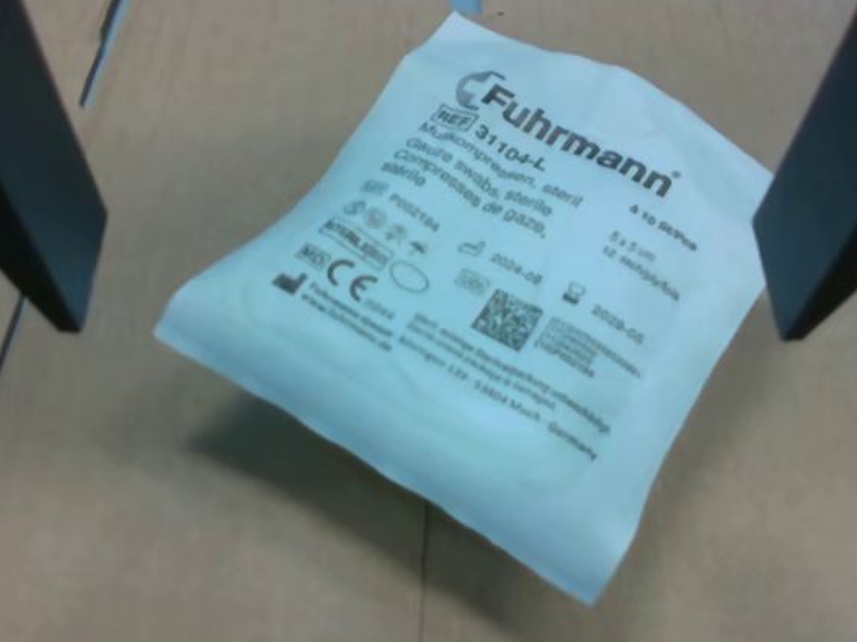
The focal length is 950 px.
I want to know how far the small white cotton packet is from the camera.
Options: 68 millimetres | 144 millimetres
144 millimetres

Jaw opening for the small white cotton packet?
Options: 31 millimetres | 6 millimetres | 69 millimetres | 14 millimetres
69 millimetres

